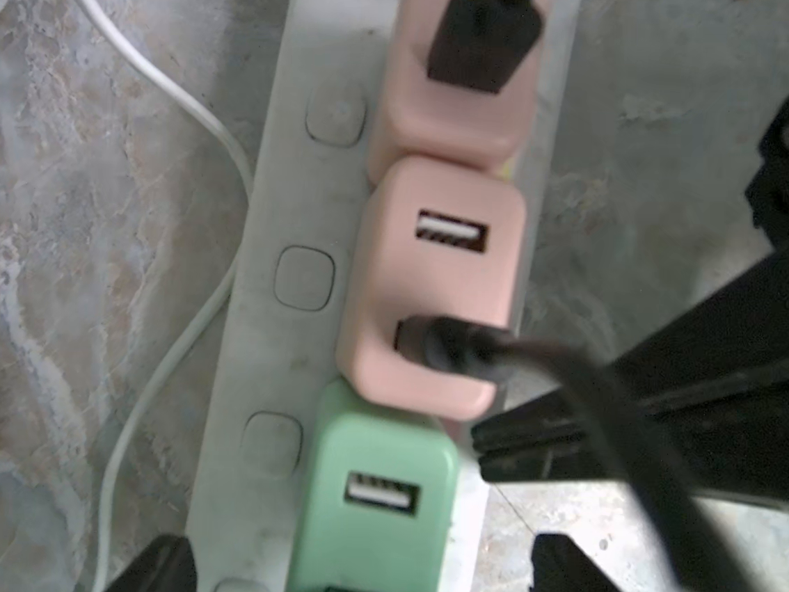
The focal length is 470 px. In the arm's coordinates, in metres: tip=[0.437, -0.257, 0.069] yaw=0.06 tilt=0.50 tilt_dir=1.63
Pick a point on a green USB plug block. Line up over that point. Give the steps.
Green USB plug block: at (371, 536)
Going straight down, the gripper lands at: (362, 556)
Gap right in the picture ≈ 0.002 m
Gap up in the picture ≈ 0.011 m
Picture right, in the arm's axes = (cos(yaw), sin(yaw)) = (cos(0.06), sin(0.06)) = (0.998, 0.060)
Picture up, in the arm's axes = (-sin(yaw), cos(yaw)) = (-0.060, 0.998)
Move = gap right · picture right + gap up · picture up = 0.002 · (0.998, 0.060) + 0.011 · (-0.060, 0.998) = (0.001, 0.011) m
New position = tip + move = (0.437, -0.257) + (0.001, 0.011) = (0.438, -0.246) m
Length of the move = √(0.001² + 0.011²) = 0.011 m
Lined up to begin with (within 0.02 m)? 0.011 < 0.02, so yes
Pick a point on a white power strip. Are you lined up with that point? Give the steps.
White power strip: at (311, 185)
Going straight down, the gripper lands at: (362, 556)
Gap right in the picture ≈ -0.013 m
Gap up in the picture ≈ 0.078 m
Picture right, in the arm's axes = (cos(yaw), sin(yaw)) = (cos(0.06), sin(0.06)) = (0.998, 0.060)
Picture up, in the arm's axes = (-sin(yaw), cos(yaw)) = (-0.060, 0.998)
Move = gap right · picture right + gap up · picture up = -0.013 · (0.998, 0.060) + 0.078 · (-0.060, 0.998) = (-0.018, 0.077) m
New position = tip + move = (0.437, -0.257) + (-0.018, 0.077) = (0.419, -0.180) m
Length of the move = √((-0.018)² + 0.077²) = 0.079 m
Lined up (within 0.02 m)? 0.079 ≥ 0.02, so no
